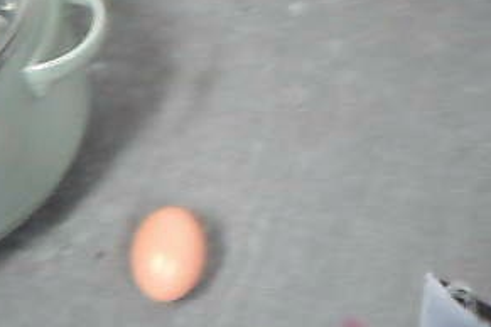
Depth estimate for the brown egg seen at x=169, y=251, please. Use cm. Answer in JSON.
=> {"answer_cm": 43.0}
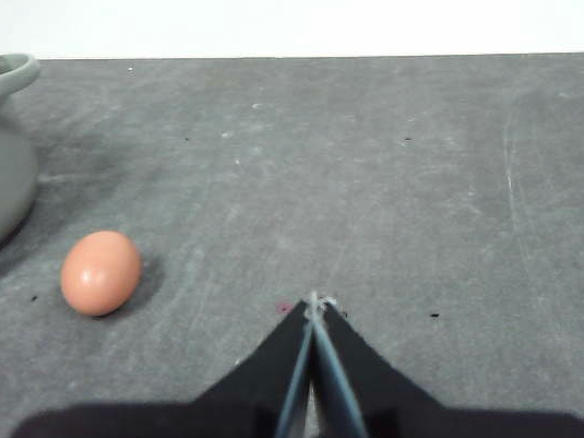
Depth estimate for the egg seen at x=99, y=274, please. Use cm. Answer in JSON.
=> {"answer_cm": 27.8}
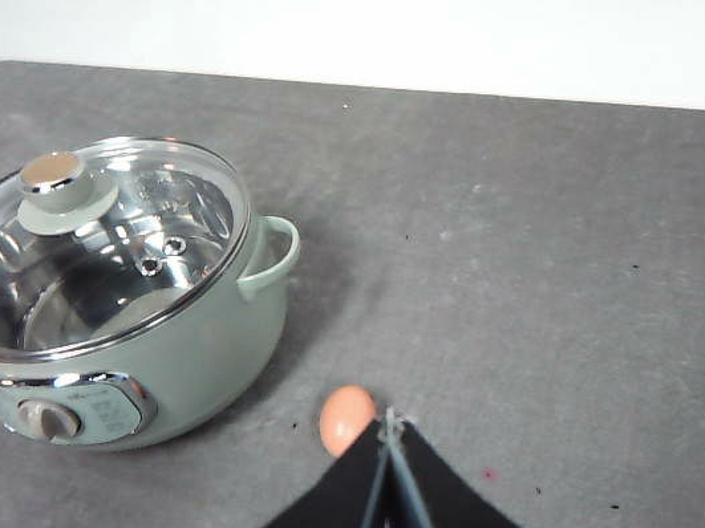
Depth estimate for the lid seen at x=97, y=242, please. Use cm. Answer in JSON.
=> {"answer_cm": 50.4}
